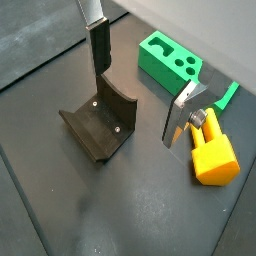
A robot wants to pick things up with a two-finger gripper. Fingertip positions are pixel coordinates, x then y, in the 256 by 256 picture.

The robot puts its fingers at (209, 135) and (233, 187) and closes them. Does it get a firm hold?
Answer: Yes

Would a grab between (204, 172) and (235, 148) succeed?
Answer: No

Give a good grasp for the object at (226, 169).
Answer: [[199, 133], [227, 191]]

